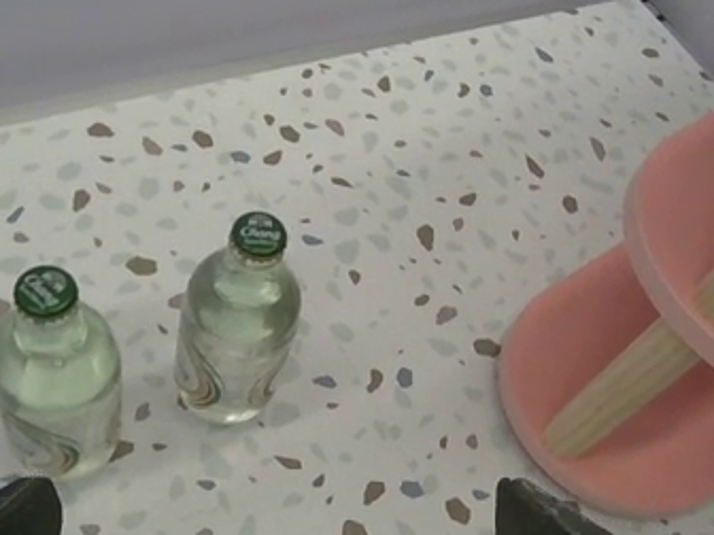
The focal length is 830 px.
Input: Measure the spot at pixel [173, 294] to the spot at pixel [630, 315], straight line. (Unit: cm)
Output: roughly 32.4 cm
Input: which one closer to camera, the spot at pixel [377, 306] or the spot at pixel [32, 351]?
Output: The spot at pixel [32, 351] sits closer.
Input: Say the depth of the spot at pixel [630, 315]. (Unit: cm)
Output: Roughly 60.2 cm.
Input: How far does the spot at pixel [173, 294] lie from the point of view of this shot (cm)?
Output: Approximately 56.6 cm.
